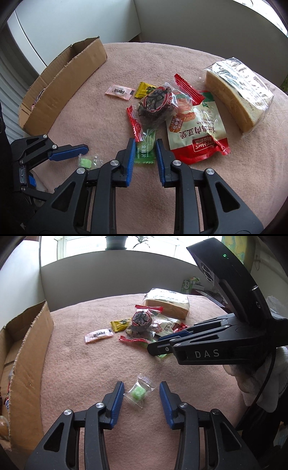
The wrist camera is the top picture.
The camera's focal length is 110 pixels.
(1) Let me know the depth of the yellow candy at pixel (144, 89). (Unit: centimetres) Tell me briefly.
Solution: Depth: 16 cm.
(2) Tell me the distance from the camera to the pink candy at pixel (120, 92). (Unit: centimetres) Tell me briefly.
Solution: It's about 17 cm away.
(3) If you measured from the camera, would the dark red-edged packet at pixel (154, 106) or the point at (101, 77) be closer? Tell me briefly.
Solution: I'd say the dark red-edged packet at pixel (154, 106).
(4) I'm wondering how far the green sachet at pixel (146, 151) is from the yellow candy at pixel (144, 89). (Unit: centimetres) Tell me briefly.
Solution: 9 cm or so.
